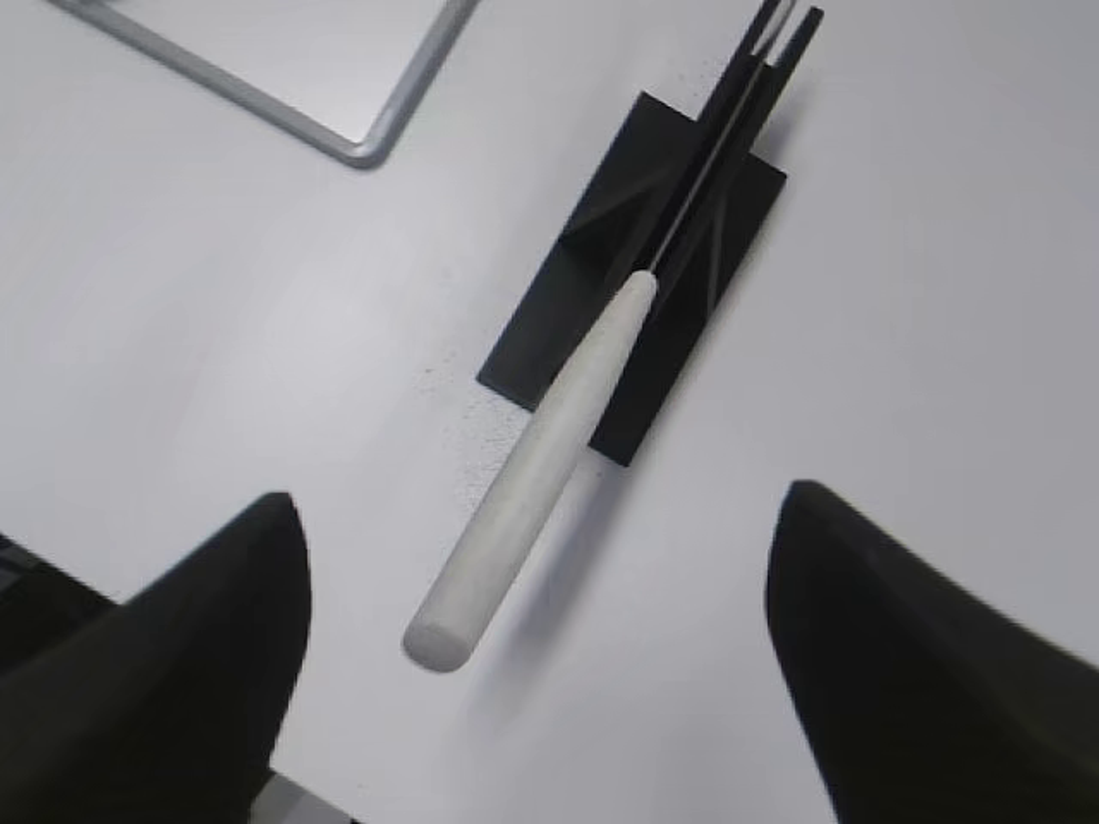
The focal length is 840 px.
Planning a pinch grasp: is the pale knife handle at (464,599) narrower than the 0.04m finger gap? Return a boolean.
True
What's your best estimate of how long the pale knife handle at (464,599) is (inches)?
I make the pale knife handle at (464,599) about 5.0in.
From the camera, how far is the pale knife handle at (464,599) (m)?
It's 0.224m away.
